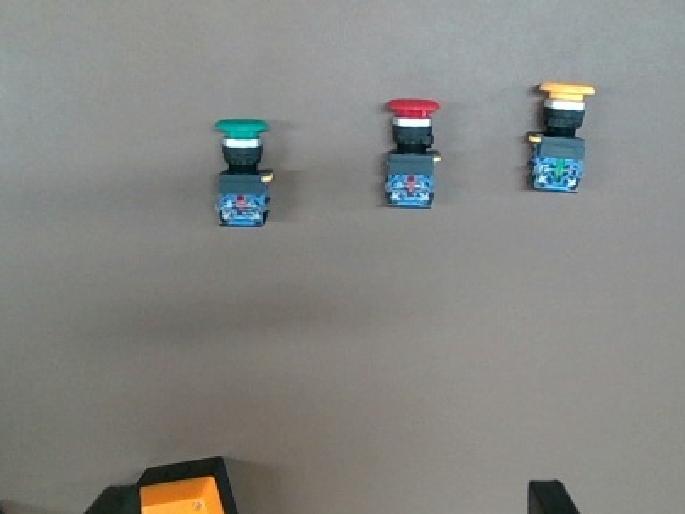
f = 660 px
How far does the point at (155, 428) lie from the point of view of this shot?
about 22.4 in
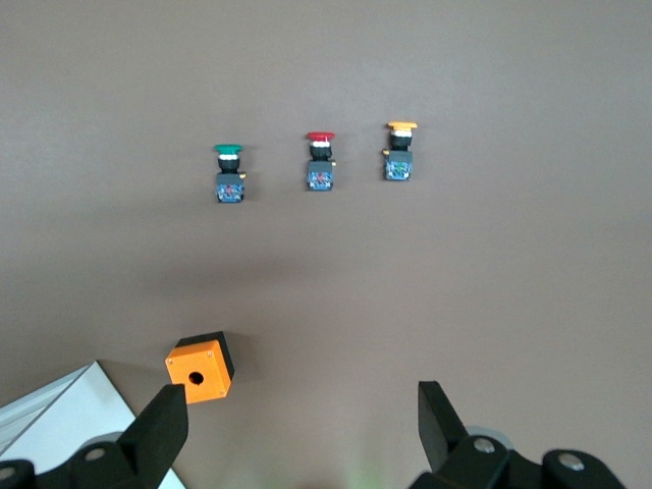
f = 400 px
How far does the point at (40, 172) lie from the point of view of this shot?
about 21.8 in
